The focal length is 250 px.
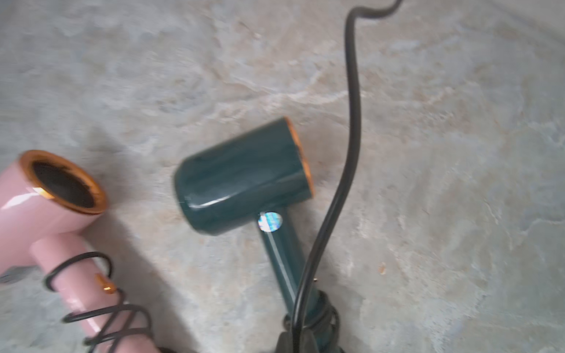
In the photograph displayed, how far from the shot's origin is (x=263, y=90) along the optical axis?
0.304 metres

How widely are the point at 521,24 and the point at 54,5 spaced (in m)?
0.584

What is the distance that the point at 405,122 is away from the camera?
0.917ft

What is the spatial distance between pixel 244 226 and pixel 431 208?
0.202 m

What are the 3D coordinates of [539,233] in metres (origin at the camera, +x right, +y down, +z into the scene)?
(0.267, 0.054, 0.238)

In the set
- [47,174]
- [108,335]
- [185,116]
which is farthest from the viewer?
[185,116]

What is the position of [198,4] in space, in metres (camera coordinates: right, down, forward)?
(-0.105, -0.201, 0.340)

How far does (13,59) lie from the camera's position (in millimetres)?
345

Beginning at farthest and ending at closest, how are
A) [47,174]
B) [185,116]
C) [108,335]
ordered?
[185,116] → [47,174] → [108,335]

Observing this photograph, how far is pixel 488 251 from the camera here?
9.39 inches

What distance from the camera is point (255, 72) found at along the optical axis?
31.1cm

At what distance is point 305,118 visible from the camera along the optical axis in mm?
291

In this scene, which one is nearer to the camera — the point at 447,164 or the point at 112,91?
the point at 447,164

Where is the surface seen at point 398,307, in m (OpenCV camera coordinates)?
(0.118, 0.124, 0.234)

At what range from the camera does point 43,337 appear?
0.851 ft

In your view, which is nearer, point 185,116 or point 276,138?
point 276,138

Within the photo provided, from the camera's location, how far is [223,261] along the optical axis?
260 mm

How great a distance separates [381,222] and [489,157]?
0.453ft

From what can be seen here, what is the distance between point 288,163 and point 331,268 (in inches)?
4.63

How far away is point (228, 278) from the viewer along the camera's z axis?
256mm

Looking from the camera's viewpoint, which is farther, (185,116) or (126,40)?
(126,40)

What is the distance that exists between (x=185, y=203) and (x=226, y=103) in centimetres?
13.8

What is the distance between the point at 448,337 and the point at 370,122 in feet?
0.730
